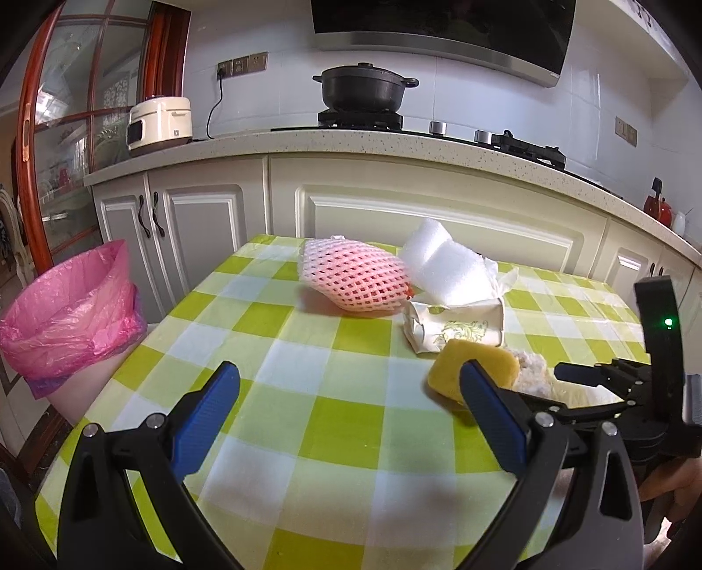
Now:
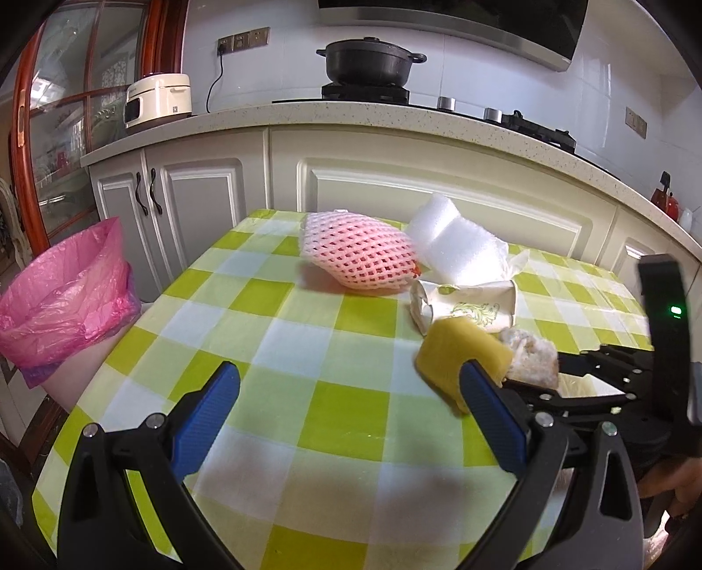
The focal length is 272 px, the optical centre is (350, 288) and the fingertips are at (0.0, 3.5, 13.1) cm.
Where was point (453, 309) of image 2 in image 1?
[444, 327]
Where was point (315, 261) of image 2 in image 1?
[314, 285]
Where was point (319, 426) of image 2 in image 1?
[318, 437]
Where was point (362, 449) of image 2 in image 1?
[359, 458]
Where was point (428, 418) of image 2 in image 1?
[422, 429]
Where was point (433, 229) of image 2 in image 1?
[425, 253]
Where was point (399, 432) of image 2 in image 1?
[394, 442]
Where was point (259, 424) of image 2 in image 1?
[261, 436]
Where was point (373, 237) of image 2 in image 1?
[367, 262]
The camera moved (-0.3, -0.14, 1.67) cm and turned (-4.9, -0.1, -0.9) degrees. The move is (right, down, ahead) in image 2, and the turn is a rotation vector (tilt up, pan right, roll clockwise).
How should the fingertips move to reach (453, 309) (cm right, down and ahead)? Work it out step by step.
In image 1: (444, 327)
Lens distortion: small
With the camera's turn undone = (444, 327) rotated by (4.9, 0.1, 0.9) degrees = (443, 305)
Parallax in x = 443 - 453 = -10 px
Pixels from centre = 443 - 350 = 93 px
Depth = (focal length · move right - pixels from centre · move ahead) / parallax = (272 · (-0.3) - 93 · 1.67) / (-10) = (-81.6 - 155.31) / (-10) = -236.91 / (-10) = 23.7 cm
Right of the camera ≈ 9.5 cm
Down from the camera ≈ 1.9 cm
From the fingertips = (right, down, depth) - fingertips = (9.5, 1.9, 23.7) - (0.0, 3.5, 13.1) = (9.5, -1.6, 10.6) cm
Between the fingers? no
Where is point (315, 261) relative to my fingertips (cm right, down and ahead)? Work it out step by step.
In image 1: (314, 285)
Lens distortion: small
With the camera's turn undone = (314, 285) rotated by (4.9, 0.1, 0.9) degrees = (315, 261)
Parallax in x = 315 - 315 = 0 px, too small to triangulate
Estimated depth ≈ 25.5 cm
Right of the camera = (x - centre x) · depth / focal length = (315 - 350) · 25.5 / 272 = -3.3 cm
Down from the camera = (y - centre y) · depth / focal length = (261 - 288) · 25.5 / 272 = -2.5 cm
From the fingertips = (right, down, depth) - fingertips = (-3.3, -2.5, 25.5) - (0.0, 3.5, 13.1) = (-3.3, -6.0, 12.4) cm
Between the fingers? no
